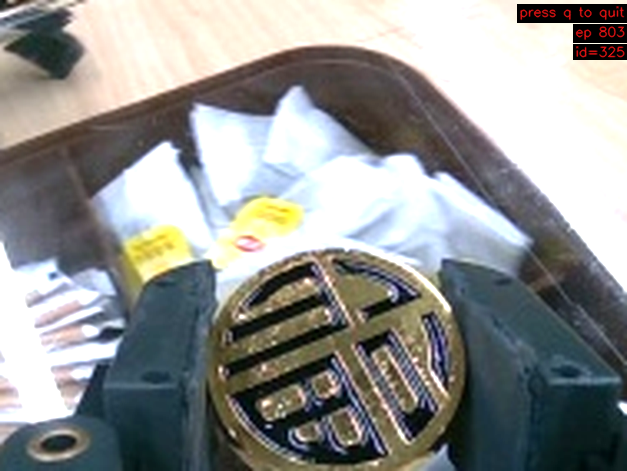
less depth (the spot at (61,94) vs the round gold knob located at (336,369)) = The round gold knob located at (336,369).
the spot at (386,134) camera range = 28.0 centimetres.
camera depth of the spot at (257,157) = 26.4 centimetres.
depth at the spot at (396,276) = 9.8 centimetres.
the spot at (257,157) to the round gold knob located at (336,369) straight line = 18.1 centimetres.
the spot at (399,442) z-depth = 8.5 centimetres.
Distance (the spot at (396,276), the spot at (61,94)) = 31.0 centimetres.
